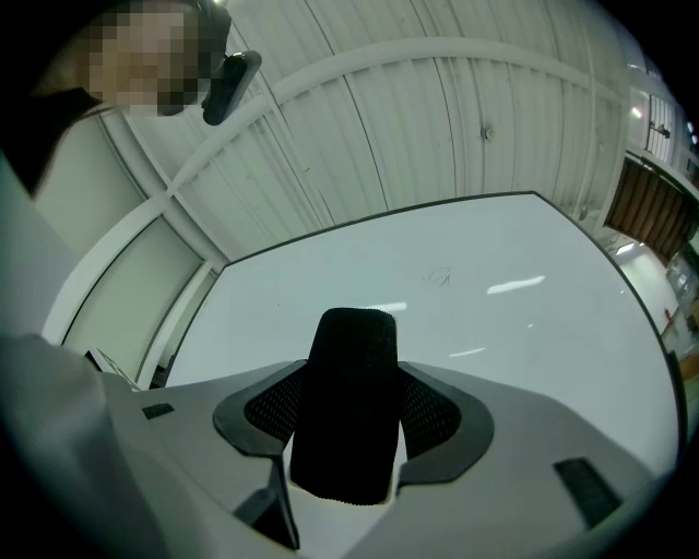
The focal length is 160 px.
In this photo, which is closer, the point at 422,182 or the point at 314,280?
the point at 314,280

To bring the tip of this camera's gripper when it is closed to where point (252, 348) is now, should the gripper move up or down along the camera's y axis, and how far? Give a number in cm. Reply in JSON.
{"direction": "down", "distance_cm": 9.1}

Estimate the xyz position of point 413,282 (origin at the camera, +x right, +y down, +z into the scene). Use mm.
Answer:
(104, 9, 268)

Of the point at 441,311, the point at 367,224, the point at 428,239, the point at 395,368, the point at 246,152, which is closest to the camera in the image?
the point at 395,368

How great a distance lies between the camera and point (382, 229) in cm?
39.6

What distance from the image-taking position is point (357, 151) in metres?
1.04

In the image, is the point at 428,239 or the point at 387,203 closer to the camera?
the point at 428,239

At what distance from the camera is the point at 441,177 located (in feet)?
3.67

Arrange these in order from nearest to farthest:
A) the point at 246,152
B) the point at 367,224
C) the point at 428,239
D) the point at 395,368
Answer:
the point at 395,368, the point at 428,239, the point at 367,224, the point at 246,152

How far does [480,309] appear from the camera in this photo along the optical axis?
197mm

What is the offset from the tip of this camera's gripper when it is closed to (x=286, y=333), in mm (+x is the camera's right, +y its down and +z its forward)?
(-113, 51, 178)

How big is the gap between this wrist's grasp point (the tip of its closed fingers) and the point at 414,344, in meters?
0.14

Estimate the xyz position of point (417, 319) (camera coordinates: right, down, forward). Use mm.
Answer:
(95, 61, 224)

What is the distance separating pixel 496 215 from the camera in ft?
0.99

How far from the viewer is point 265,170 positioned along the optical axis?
1.14m

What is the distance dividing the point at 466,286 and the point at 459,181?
1397mm

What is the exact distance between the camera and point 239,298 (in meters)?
0.42

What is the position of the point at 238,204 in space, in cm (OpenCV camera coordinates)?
(-109.5, -70.4, 134.4)

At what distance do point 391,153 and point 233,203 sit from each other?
1497 mm

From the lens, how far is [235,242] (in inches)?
65.38

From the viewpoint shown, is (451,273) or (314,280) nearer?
(451,273)

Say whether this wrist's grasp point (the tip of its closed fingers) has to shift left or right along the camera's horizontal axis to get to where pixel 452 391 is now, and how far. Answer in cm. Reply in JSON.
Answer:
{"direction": "right", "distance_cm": 5.0}

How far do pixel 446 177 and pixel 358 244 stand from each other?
1.27 metres

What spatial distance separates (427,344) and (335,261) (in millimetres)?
256

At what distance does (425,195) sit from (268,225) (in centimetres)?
149.0

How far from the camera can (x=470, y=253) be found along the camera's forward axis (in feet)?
0.86

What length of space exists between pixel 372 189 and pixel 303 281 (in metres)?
1.17
